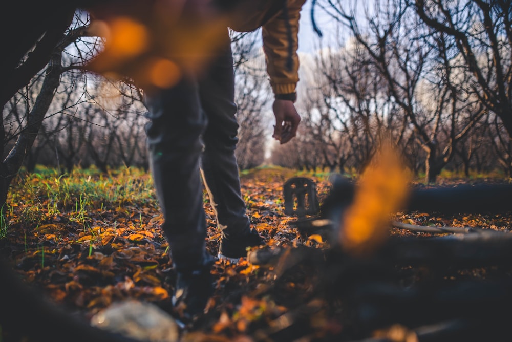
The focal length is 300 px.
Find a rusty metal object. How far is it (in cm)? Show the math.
Location: (300, 197)
Opposite edges: (293, 177), (306, 214)
Span in the image = sqrt((306 - 293)^2 + (214 - 177)^2) = 39 px
Physical span: about 14.7 cm
Distance from the camera = focal length * physical span / span in the image = 300 * 14.7 / 39 = 113.1 cm
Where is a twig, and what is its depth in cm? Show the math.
Location: (441, 229)
Opposite edges: (391, 225), (500, 232)
Span in the image = sqrt((500 - 391)^2 + (232 - 225)^2) = 109 px
Physical span: about 45.8 cm
Distance from the camera = focal length * physical span / span in the image = 300 * 45.8 / 109 = 126.1 cm
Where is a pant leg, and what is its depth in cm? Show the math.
Location: (222, 146)
Opposite edges: (227, 35), (228, 236)
Span in the image = sqrt((228 - 227)^2 + (236 - 35)^2) = 201 px
Physical span: about 79.0 cm
Distance from the camera = focal length * physical span / span in the image = 300 * 79.0 / 201 = 117.9 cm
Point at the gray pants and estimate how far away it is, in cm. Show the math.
Location: (191, 151)
Opposite edges: (193, 266), (228, 37)
Span in the image = sqrt((228 - 193)^2 + (266 - 37)^2) = 232 px
Physical span: about 70.7 cm
Distance from the camera = focal length * physical span / span in the image = 300 * 70.7 / 232 = 91.4 cm
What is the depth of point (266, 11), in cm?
100.4
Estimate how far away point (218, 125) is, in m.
1.16
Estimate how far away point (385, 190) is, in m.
0.79
